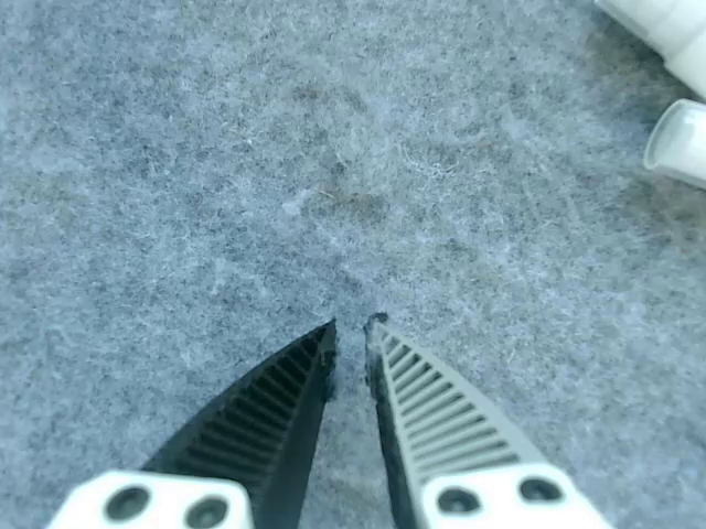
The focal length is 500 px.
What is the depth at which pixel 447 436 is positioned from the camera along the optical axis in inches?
3.46

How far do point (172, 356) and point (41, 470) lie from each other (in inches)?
1.98

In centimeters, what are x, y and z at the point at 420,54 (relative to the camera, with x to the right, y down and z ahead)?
(1.8, -5.7, 13.5)

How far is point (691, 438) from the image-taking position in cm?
12.4

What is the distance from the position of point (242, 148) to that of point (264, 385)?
6.9 centimetres

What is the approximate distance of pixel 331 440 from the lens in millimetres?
132

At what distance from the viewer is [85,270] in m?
0.143

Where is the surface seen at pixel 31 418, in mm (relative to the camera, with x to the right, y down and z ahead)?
(-92, 44, 143)

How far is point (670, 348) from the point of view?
0.412 feet

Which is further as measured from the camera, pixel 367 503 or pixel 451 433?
pixel 367 503

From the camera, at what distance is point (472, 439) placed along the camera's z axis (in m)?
0.087

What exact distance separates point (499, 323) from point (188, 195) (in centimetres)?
9.2

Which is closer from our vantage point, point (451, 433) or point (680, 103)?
point (451, 433)

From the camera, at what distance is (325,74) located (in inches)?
5.42

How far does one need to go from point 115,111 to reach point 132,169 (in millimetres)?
18

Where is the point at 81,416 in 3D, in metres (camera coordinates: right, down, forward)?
(-0.077, 0.043, 0.141)

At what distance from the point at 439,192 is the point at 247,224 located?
53 mm

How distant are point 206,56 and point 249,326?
77 millimetres

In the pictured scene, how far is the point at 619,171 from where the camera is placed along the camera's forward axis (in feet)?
0.423

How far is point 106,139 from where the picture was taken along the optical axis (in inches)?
5.68
